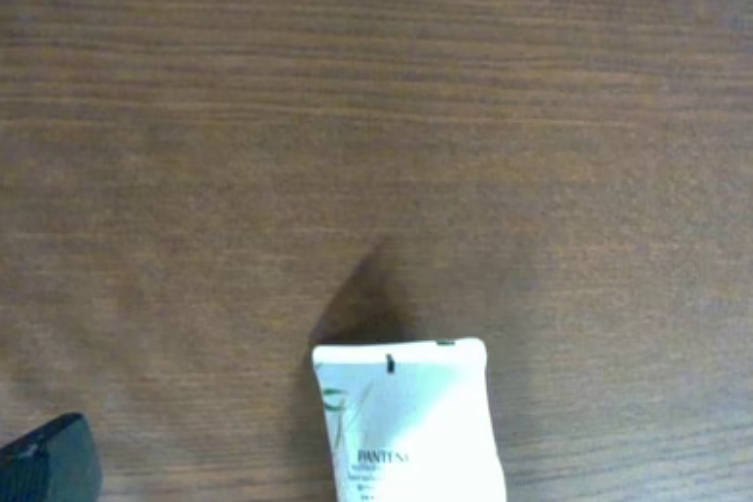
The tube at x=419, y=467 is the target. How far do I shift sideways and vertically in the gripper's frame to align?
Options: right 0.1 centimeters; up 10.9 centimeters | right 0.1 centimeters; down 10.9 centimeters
right 0.1 centimeters; down 10.9 centimeters
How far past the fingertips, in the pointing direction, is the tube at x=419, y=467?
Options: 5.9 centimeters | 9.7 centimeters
9.7 centimeters
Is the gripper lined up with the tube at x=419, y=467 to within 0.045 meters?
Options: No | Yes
No
